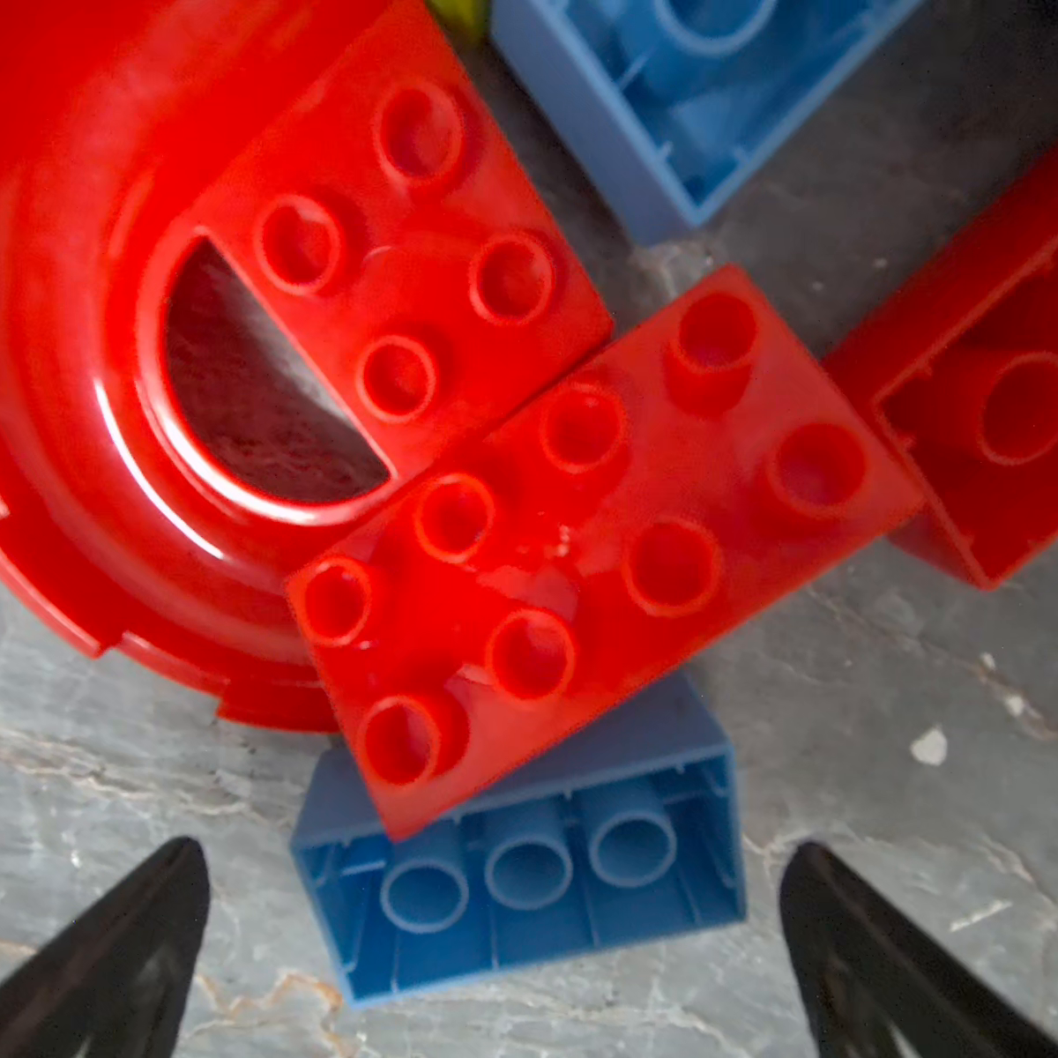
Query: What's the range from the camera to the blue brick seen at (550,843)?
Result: About 3.4 inches.
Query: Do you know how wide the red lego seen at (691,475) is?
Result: About 1.2 inches.
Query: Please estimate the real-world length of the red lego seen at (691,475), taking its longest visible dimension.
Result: About 2.4 inches.
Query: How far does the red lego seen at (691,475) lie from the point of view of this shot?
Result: About 2.4 inches.
